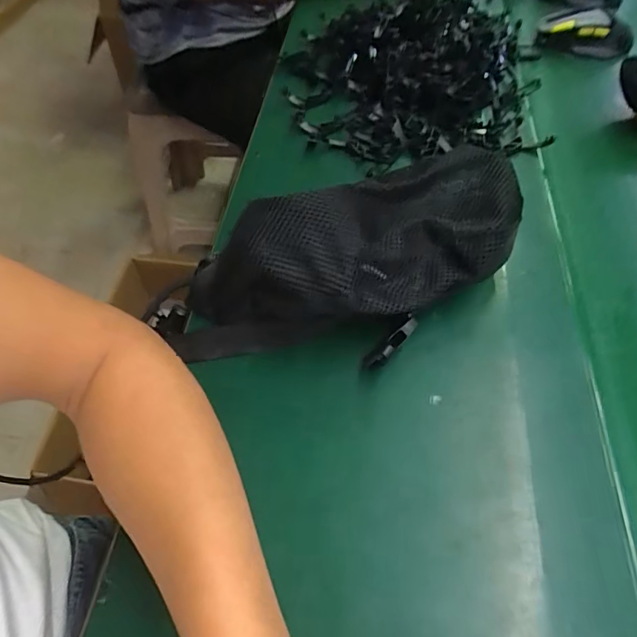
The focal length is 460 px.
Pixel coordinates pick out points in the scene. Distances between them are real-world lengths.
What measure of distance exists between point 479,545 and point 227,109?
792 millimetres

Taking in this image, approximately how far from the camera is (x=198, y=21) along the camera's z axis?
80.2 centimetres

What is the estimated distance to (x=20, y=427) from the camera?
1.939 feet

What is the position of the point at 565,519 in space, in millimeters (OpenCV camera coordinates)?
(144, 117, 271)

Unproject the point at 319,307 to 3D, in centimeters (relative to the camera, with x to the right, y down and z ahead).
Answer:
(0.1, -0.8, 31.2)

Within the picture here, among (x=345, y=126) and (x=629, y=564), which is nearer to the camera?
(x=629, y=564)

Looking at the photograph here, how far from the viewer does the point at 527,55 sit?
0.57 m

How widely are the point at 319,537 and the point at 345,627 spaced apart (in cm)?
4.6

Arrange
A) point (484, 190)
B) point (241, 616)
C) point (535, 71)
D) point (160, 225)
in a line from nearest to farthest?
1. point (241, 616)
2. point (484, 190)
3. point (535, 71)
4. point (160, 225)

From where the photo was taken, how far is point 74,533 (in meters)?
0.39

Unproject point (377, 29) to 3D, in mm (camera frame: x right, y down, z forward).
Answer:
(70, -346, 555)

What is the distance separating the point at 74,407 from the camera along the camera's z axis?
25.9cm

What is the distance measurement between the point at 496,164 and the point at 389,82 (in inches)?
8.27

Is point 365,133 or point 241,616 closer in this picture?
point 241,616

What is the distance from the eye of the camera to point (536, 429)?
0.30 meters

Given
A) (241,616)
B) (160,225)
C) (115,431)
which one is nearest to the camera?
(241,616)

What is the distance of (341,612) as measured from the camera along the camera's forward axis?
9.92 inches

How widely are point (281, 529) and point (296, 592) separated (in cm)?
3.4

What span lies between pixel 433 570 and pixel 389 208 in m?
0.24

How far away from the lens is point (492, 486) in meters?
0.28

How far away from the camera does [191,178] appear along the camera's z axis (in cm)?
152.6

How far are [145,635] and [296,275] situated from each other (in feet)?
0.73
